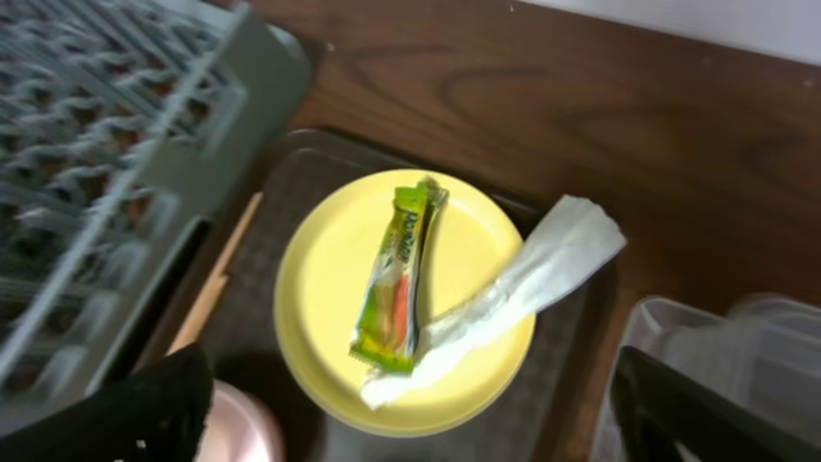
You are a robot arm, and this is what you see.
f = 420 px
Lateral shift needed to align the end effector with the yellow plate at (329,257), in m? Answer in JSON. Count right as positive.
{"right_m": -0.062}
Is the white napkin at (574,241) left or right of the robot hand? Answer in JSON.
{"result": "right"}
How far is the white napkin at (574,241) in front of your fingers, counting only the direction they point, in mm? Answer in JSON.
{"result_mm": 164}
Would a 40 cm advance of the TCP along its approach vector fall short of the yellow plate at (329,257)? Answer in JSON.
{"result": false}
